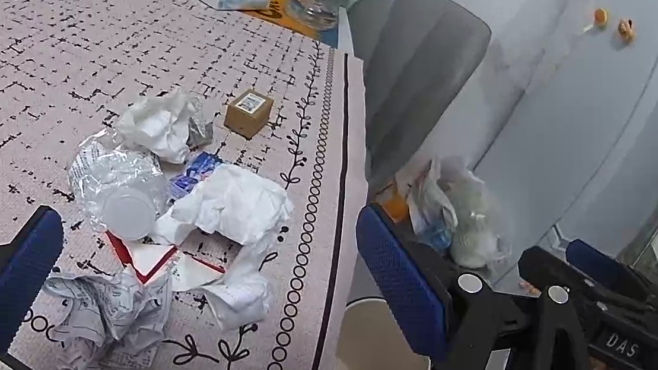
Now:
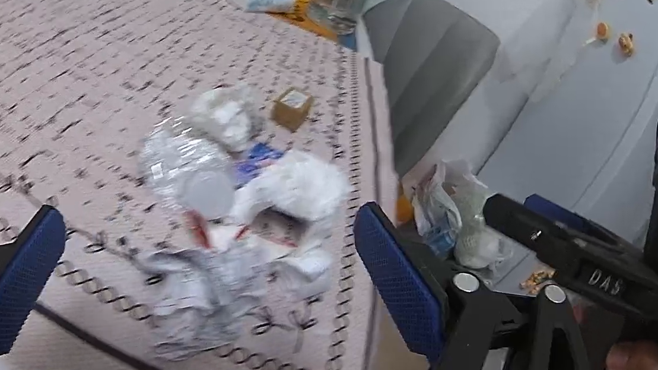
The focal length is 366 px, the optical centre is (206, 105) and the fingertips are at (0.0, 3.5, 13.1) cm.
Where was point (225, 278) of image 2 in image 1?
[118, 309]
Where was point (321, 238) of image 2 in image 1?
[256, 262]
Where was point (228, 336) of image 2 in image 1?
[138, 366]
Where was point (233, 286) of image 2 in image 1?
[121, 321]
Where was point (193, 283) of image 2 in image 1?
[87, 312]
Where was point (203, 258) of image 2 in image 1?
[104, 285]
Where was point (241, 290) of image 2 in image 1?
[137, 323]
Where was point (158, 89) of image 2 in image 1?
[106, 97]
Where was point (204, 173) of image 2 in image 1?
[124, 191]
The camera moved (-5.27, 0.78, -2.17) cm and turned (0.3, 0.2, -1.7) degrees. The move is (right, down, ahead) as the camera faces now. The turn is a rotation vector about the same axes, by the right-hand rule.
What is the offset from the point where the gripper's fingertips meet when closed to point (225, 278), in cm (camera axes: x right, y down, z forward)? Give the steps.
In image 1: (118, 309)
Lens distortion: too large to triangulate
Estimated depth ~ 16.2 cm
Right of the camera ~ 0.9 cm
Down from the camera ~ 8.3 cm
Offset = (right, down, depth) - fingertips = (0.9, 8.3, 16.2) - (0.0, 3.5, 13.1) = (0.9, 4.8, 3.1) cm
Between the fingers? no
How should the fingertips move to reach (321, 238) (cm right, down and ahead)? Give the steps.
In image 1: (256, 262)
Lens distortion: too large to triangulate
Estimated depth ~ 22.9 cm
Right of the camera ~ 7.8 cm
Down from the camera ~ 9.0 cm
Offset = (right, down, depth) - fingertips = (7.8, 9.0, 22.9) - (0.0, 3.5, 13.1) = (7.8, 5.5, 9.8) cm
Between the fingers? no
